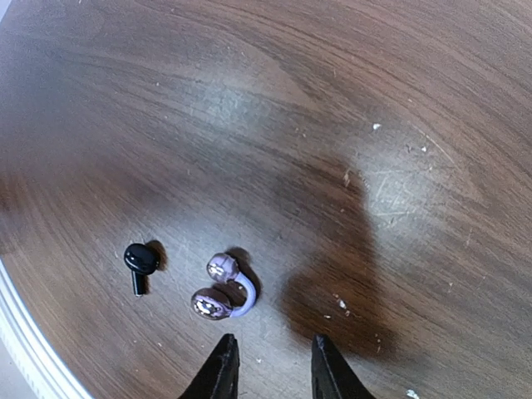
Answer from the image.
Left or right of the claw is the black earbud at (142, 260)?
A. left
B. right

A.

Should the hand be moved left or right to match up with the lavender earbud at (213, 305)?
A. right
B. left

B.

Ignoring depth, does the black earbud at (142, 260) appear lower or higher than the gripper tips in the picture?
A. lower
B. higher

B.

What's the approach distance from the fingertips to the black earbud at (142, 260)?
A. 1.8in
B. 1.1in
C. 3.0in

A.

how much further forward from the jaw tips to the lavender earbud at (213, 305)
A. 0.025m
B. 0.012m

A.

